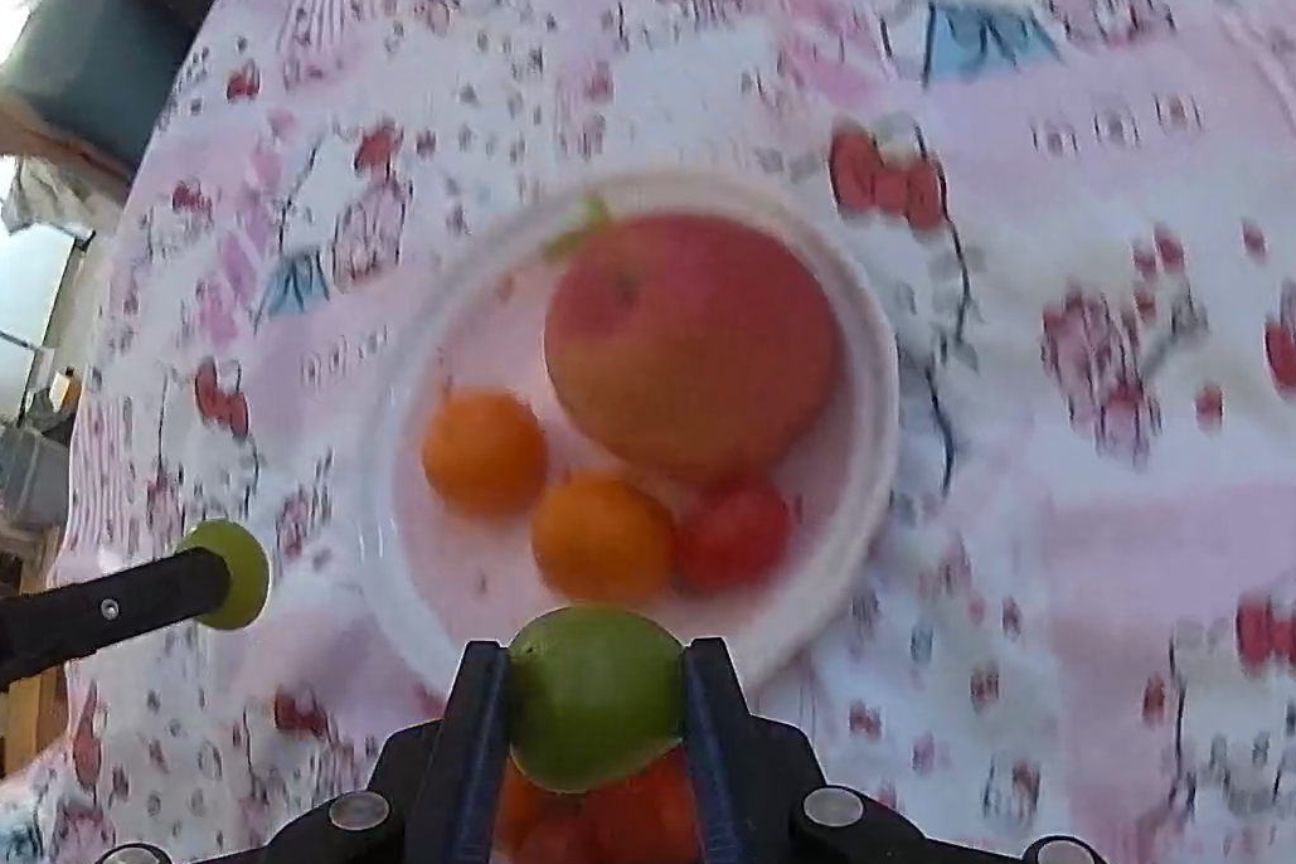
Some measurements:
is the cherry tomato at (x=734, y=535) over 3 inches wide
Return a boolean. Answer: false
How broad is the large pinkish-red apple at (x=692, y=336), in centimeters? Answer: 8.1 centimeters
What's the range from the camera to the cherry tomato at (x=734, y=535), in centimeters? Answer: 21.2 centimeters
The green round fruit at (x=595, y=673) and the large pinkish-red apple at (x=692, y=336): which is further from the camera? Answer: the large pinkish-red apple
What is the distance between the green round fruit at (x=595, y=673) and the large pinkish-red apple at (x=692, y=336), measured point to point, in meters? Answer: 0.097 meters
